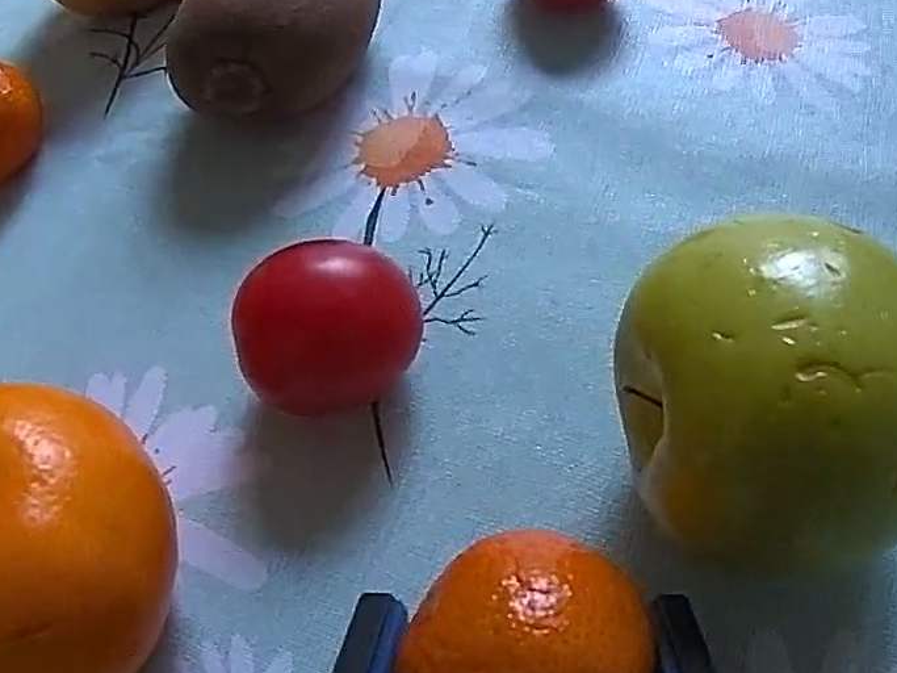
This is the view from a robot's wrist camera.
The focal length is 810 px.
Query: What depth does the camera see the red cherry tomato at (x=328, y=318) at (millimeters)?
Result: Depth: 129 mm.
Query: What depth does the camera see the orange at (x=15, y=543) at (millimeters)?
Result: Depth: 96 mm.
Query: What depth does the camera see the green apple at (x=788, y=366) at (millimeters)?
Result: Depth: 92 mm.
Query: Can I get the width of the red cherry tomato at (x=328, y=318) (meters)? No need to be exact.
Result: Probably around 0.03 m.
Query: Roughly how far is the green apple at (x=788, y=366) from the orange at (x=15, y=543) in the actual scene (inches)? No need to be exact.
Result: They're about 4 in apart.
